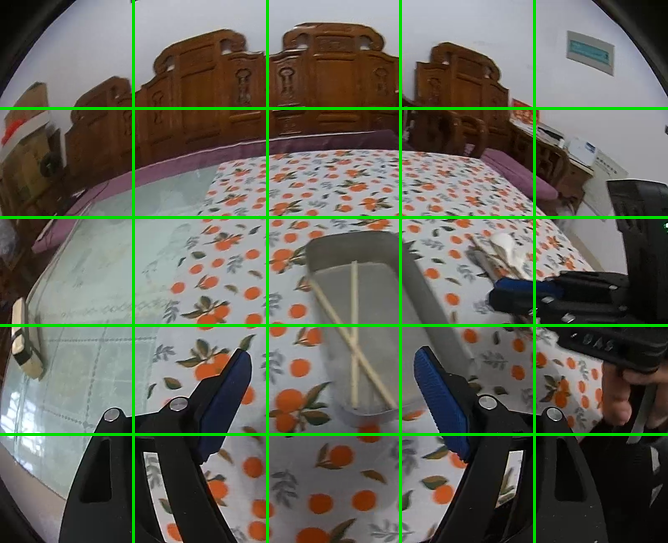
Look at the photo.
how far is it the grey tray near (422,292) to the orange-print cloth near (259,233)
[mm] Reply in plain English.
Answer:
A string stretched from the grey tray near (422,292) to the orange-print cloth near (259,233) would measure 264 millimetres.
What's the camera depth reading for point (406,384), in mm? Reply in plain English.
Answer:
The distance from the camera to point (406,384) is 236 millimetres.
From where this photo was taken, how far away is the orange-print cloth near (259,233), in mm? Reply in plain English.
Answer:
The distance between the lens and the orange-print cloth near (259,233) is 393 millimetres.
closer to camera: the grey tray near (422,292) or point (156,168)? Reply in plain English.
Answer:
Checking the grey tray near (422,292) against point (156,168), the one with less depth is the grey tray near (422,292).
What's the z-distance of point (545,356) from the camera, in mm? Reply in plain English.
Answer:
Point (545,356) appears at a camera distance of 247 millimetres.
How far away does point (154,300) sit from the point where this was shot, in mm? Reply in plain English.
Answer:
By my estimate, point (154,300) is 303 millimetres from the camera.
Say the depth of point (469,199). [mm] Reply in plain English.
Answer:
By my estimate, point (469,199) is 500 millimetres from the camera.
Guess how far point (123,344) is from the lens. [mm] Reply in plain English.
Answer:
Point (123,344) is at a depth of 252 millimetres.
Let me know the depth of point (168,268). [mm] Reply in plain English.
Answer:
Along the camera's viewing axis, point (168,268) is 343 millimetres out.
